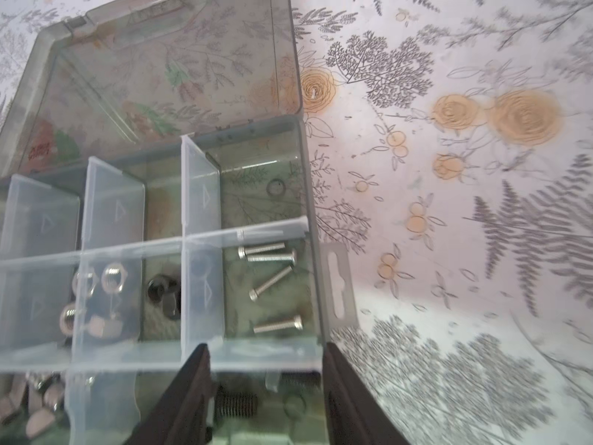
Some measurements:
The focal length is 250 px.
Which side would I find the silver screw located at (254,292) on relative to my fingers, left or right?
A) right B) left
B
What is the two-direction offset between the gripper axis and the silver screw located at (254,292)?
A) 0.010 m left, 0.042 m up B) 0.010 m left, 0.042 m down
B
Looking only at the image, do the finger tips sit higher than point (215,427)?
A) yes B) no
A
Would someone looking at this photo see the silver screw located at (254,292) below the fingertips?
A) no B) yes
A
